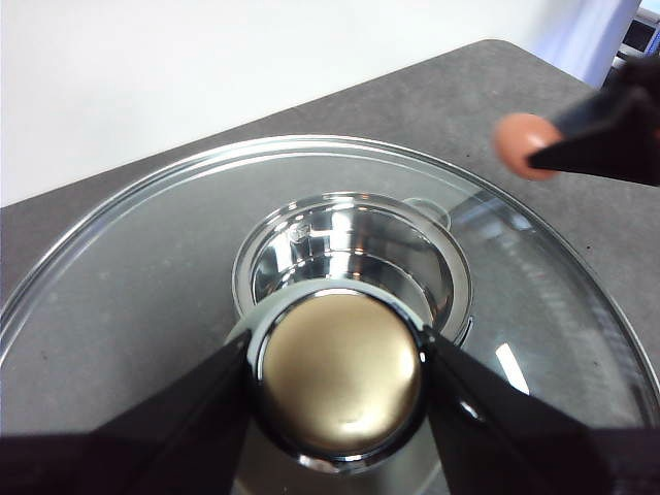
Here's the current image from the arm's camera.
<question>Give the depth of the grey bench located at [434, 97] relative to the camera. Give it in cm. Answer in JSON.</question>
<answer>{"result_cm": 94.7}</answer>
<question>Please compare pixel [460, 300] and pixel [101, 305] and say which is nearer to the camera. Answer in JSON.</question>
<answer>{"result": "pixel [460, 300]"}</answer>
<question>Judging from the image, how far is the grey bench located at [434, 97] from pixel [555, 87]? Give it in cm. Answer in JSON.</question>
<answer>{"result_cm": 25.9}</answer>
